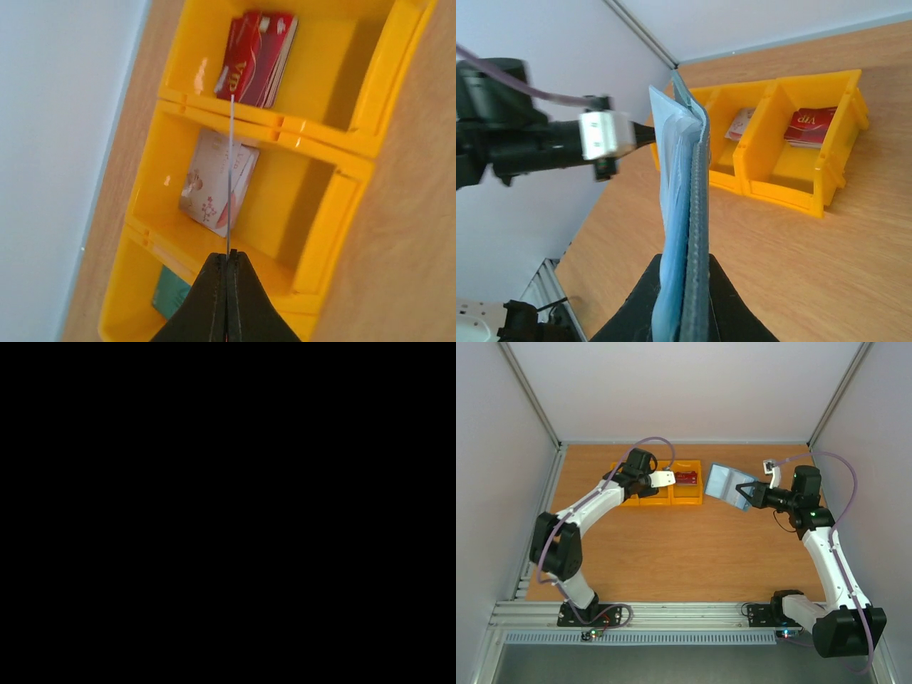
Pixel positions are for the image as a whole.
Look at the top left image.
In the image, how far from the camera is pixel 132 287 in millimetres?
286

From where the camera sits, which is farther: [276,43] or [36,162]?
[36,162]

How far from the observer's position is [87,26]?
1.197ft

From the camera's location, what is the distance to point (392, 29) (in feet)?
0.590

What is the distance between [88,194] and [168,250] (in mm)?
280

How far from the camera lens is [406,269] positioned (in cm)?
20.3

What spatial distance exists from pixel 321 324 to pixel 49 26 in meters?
0.433

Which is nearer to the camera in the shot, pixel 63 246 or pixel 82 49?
pixel 82 49

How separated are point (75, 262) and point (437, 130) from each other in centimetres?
51.9

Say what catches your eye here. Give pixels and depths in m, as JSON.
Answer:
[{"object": "yellow bins", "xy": [342, 142], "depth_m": 0.182}]

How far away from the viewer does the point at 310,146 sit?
0.177 metres

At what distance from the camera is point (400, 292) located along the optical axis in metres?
0.204

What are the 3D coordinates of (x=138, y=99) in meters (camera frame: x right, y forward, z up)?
(-0.121, 0.386, 0.097)

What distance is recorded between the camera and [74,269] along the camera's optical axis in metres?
0.466

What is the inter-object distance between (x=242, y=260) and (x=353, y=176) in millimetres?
135

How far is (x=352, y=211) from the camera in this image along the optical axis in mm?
195

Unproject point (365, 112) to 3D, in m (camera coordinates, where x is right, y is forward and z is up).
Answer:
(0.094, 0.186, 0.037)

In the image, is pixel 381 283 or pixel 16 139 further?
pixel 16 139
